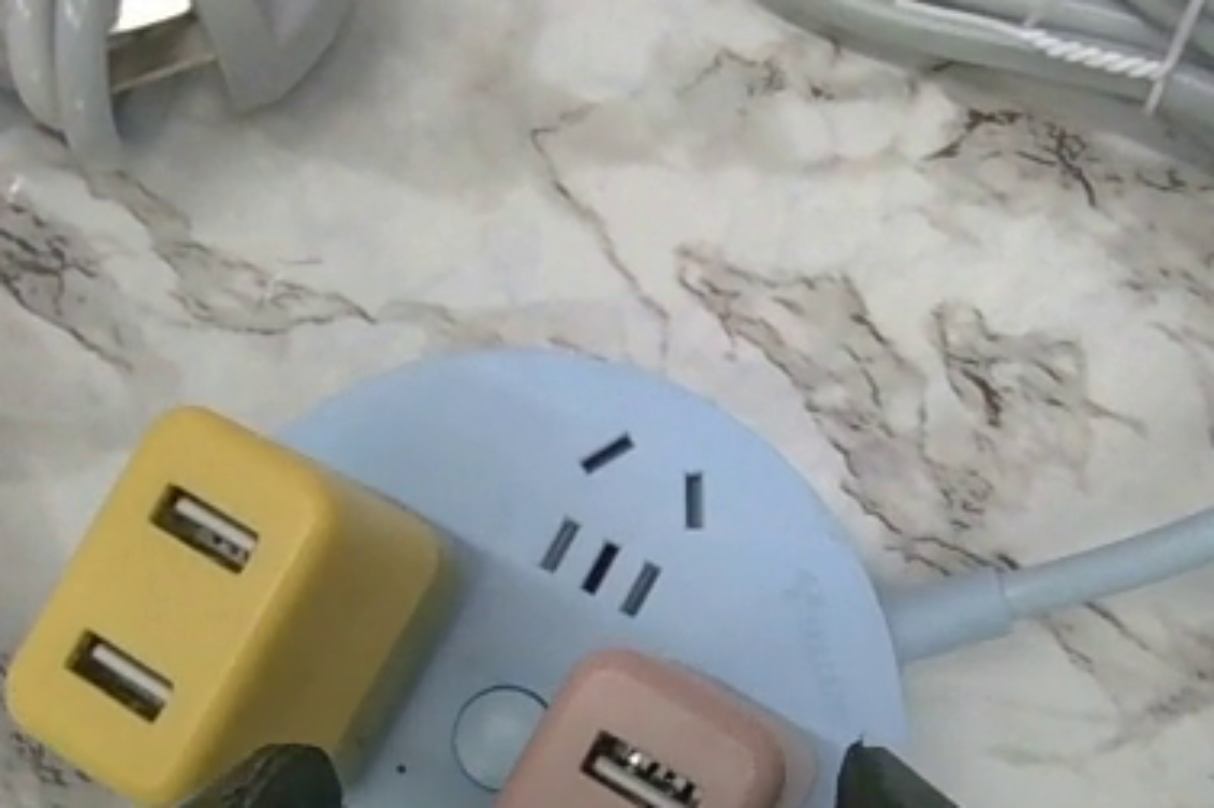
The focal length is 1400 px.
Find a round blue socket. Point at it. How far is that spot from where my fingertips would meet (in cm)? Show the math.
Where the fingertips would meet: at (580, 775), depth ≈ 14.9 cm
Round blue socket: at (645, 532), depth ≈ 19.2 cm
Ahead = object depth − fingertip depth = 19.2 − 14.9 = 4.3 cm
Right of the fingertips ≈ 0.7 cm
Down from the fingertips ≈ -2.8 cm
Total distance = √(ahead² + right² + down²) = √(4.3² + 0.7² + (-2.8)²) = 5.2 cm
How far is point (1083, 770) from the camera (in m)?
0.214
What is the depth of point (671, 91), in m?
0.227
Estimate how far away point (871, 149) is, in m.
0.224
